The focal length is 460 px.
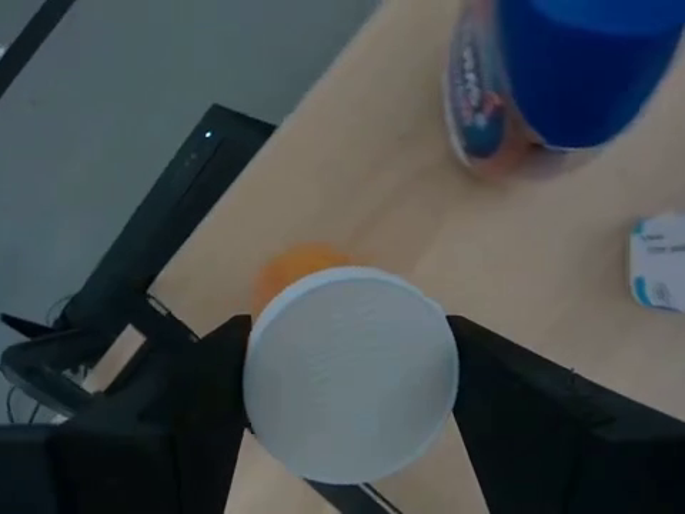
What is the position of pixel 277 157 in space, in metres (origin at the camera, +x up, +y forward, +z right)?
(0.041, 0.190, -0.027)

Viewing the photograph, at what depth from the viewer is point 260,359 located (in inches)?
3.58

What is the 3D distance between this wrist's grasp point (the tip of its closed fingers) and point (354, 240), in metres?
0.083

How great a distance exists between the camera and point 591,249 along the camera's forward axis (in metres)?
0.187

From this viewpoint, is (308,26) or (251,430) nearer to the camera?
(251,430)

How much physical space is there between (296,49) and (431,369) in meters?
1.208

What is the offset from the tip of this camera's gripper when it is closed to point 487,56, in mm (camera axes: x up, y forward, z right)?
(76, 22, 38)

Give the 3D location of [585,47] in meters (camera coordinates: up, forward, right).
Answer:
(0.045, 0.103, 0.052)

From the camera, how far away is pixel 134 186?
3.830 feet

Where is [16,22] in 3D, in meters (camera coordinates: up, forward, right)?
(0.642, 1.197, -0.891)

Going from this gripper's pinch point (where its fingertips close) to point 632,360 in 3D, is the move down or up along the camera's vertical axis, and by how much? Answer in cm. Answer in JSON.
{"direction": "down", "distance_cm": 2.0}

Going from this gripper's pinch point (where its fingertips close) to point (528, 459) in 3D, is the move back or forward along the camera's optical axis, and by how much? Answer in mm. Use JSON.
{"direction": "back", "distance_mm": 36}

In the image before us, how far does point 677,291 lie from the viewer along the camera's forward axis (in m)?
0.162

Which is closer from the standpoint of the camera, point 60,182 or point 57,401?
point 57,401

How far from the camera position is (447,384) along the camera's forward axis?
0.315 ft

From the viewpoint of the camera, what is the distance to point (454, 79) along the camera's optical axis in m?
0.163

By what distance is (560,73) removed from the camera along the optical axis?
11.0 centimetres

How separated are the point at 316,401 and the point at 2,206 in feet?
4.675

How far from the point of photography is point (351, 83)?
191 mm

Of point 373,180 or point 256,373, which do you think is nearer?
point 256,373

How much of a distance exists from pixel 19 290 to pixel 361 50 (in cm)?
131.8

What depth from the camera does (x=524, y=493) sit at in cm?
7.6

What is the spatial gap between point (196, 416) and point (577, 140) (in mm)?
113

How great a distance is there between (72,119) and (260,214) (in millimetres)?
1256

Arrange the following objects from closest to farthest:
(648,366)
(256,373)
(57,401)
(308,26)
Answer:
(256,373), (648,366), (57,401), (308,26)

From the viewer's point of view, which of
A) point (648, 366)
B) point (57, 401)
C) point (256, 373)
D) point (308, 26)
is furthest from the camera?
point (308, 26)

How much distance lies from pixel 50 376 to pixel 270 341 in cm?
29.4
